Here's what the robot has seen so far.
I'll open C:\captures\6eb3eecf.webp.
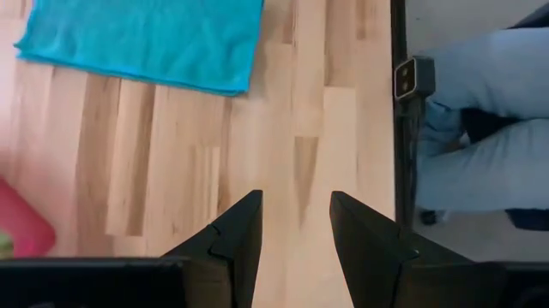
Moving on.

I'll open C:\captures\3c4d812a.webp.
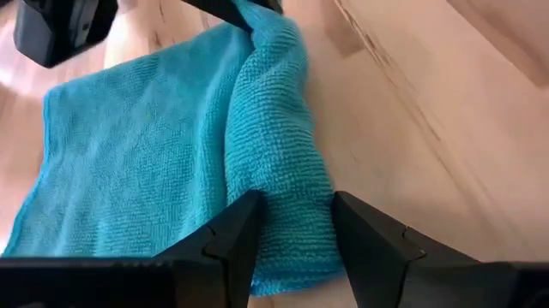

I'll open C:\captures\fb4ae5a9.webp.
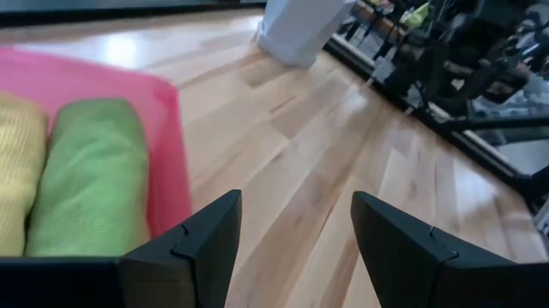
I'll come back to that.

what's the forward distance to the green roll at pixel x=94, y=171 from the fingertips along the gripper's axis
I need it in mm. Roughly 61 mm ahead of the tips.
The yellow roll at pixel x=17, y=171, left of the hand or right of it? Easy: left.
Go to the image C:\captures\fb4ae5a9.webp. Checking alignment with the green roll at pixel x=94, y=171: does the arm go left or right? Left.
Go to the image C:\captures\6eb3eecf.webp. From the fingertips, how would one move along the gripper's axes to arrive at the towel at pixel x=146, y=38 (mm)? The fingertips need to go 182 mm to the left, 77 mm up and 296 mm forward.
